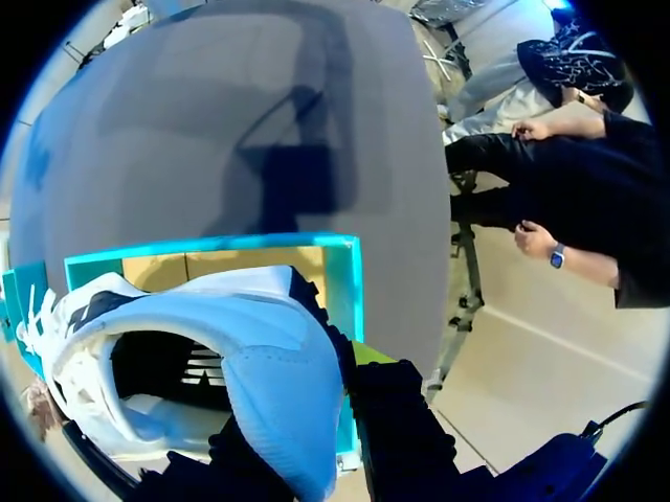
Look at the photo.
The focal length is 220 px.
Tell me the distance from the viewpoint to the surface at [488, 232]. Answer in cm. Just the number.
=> 101.8
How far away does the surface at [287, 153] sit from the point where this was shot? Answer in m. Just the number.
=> 0.298
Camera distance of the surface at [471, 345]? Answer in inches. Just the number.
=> 47.4
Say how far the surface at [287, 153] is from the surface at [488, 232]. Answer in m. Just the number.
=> 1.184
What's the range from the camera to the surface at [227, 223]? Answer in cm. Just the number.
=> 29.1
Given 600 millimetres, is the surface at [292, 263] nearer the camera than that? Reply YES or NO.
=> YES.
